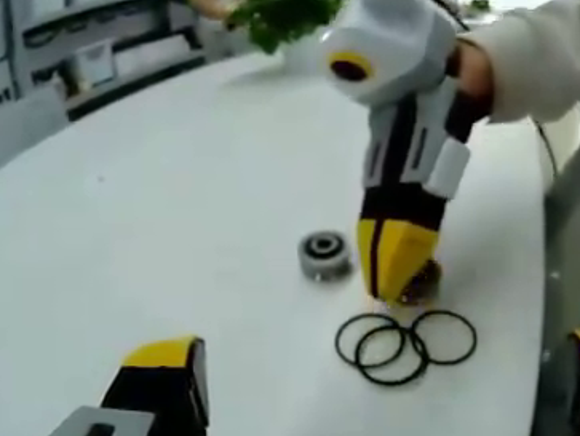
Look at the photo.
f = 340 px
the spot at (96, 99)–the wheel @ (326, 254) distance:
262 cm
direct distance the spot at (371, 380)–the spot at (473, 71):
20 cm
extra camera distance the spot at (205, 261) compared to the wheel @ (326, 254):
4 cm
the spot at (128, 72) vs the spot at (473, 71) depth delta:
197 cm
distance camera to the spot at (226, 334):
23 cm
